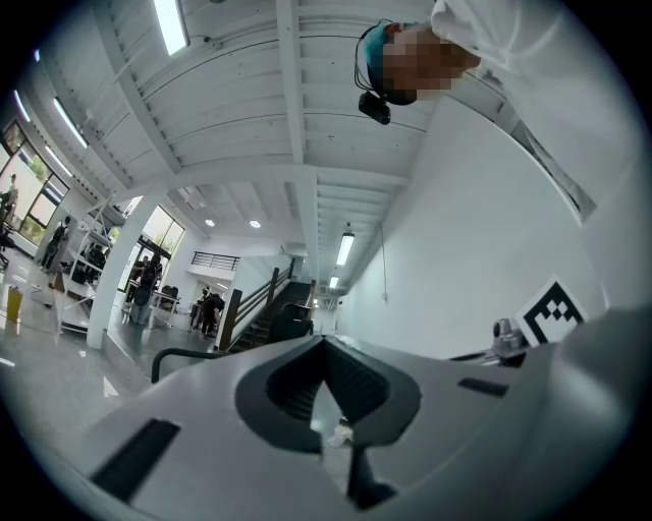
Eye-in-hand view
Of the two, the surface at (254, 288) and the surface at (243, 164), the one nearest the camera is the surface at (243, 164).
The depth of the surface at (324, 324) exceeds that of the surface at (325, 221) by 2.17 m.
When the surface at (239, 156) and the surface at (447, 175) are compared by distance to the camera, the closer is the surface at (447, 175).
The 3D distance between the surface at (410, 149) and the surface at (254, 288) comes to 4.00 m.
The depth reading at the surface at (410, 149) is 1.30 m.
